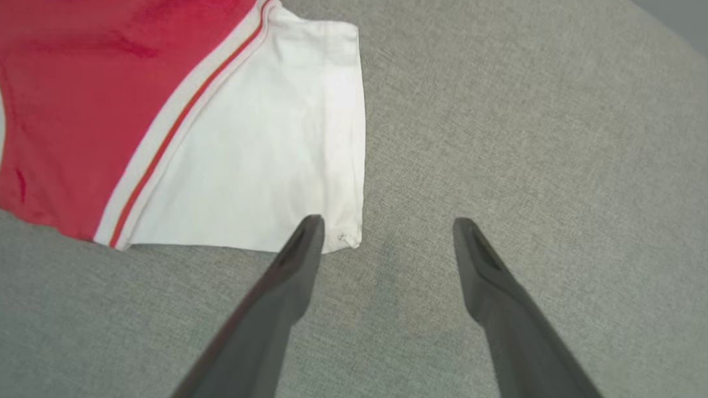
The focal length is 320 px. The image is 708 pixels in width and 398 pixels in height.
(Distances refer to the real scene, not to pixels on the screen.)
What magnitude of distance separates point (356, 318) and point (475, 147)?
5.15 inches

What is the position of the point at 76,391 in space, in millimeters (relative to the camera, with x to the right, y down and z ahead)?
(-159, 111, 187)

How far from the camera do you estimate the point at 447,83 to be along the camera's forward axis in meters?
0.208

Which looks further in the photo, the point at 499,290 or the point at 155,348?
the point at 155,348

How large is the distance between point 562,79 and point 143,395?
33.6 cm

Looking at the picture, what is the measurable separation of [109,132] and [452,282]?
21.7 cm

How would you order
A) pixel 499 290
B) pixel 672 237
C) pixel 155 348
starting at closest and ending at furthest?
pixel 499 290, pixel 155 348, pixel 672 237

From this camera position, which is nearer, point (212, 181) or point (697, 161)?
point (212, 181)

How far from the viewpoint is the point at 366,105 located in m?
0.200

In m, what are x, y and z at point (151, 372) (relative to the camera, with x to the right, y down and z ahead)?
(-0.115, 0.099, 0.187)

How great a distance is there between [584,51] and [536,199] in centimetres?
12.4

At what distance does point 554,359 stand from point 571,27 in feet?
0.871

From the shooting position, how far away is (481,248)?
3.47 inches

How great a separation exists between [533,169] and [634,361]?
0.153 m

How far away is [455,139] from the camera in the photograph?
0.204 meters

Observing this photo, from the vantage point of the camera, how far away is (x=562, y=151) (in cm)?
21.2

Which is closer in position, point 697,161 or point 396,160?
point 396,160

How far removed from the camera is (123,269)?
18.6 cm

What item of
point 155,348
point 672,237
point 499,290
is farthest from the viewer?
point 672,237

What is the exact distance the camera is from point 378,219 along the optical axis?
195mm

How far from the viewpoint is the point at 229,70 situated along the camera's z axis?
0.190 metres

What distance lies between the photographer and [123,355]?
0.186m

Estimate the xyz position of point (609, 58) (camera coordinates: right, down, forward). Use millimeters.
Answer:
(196, -108, 229)
